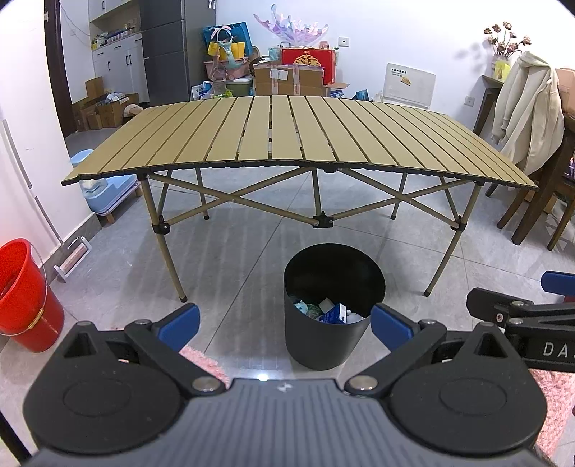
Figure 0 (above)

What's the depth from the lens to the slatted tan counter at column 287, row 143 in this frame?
51.3 centimeters
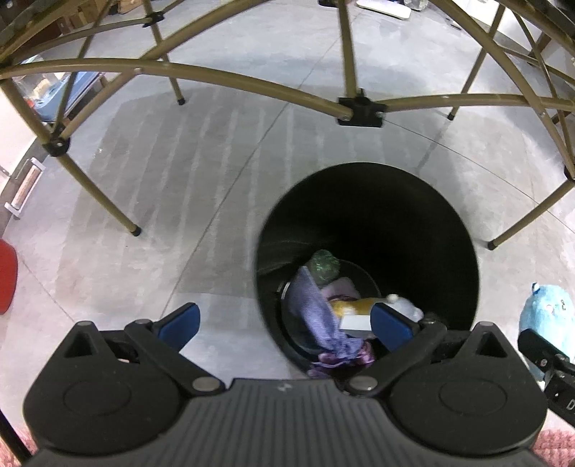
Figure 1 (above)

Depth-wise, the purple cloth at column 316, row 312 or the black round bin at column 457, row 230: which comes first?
The black round bin
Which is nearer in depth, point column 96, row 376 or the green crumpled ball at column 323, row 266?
Point column 96, row 376
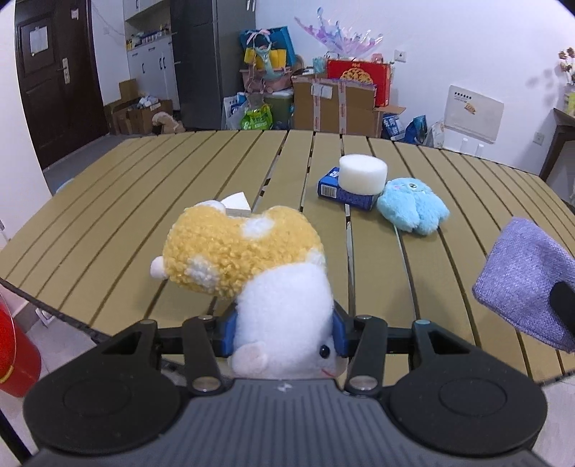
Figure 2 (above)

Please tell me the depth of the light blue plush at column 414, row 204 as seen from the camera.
29.1 centimeters
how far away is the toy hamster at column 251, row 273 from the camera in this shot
13.4 centimeters
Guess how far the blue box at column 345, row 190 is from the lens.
32.3 centimeters
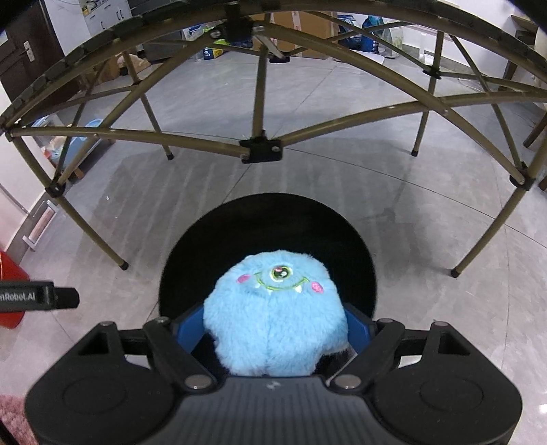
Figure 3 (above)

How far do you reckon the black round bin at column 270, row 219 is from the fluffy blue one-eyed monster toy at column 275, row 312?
22.0 centimeters
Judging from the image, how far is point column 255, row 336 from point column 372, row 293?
15.0 centimeters
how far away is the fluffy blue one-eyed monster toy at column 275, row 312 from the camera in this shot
11.8 centimeters
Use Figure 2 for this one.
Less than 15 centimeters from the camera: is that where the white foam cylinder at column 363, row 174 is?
No
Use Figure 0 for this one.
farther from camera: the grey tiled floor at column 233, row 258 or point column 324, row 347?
The grey tiled floor at column 233, row 258
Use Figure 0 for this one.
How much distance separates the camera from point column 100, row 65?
222.1 centimeters
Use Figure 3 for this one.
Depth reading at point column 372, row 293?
22.2 centimeters
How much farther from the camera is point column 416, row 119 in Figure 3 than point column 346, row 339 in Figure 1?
50.6 centimeters
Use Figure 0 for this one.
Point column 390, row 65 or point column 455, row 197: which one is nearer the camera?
Point column 455, row 197
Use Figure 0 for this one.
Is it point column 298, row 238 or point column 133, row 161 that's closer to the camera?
Point column 133, row 161
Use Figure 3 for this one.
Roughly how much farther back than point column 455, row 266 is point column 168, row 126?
46.6 centimeters
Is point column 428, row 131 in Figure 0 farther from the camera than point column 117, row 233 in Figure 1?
Yes
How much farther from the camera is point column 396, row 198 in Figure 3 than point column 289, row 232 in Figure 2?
47.6 centimeters
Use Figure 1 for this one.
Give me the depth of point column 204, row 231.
53.9 centimeters
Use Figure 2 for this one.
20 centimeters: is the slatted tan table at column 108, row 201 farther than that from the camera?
Yes
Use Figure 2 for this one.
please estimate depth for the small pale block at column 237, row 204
31.2 centimeters
